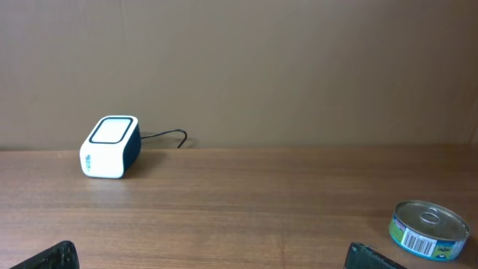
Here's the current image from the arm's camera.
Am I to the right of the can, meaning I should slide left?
No
